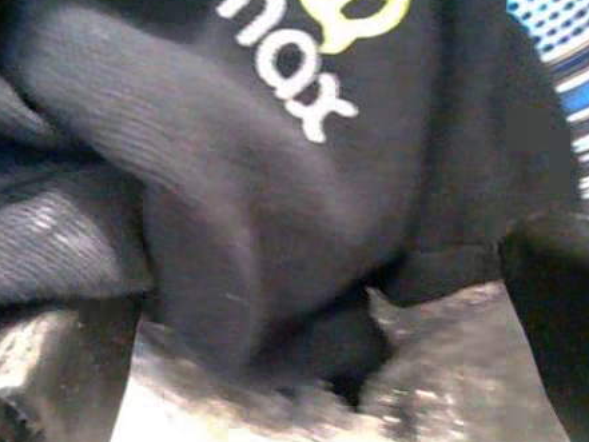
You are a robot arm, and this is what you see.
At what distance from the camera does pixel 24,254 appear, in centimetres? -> Somewhere near 5.8 centimetres.
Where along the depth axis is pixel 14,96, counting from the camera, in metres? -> Looks like 0.064 metres.
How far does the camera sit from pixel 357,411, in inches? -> 5.4 inches.
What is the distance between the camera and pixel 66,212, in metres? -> I'd say 0.060 metres.
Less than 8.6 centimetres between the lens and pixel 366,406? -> no
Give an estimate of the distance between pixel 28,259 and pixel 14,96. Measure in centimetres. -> The distance is about 2.1 centimetres.
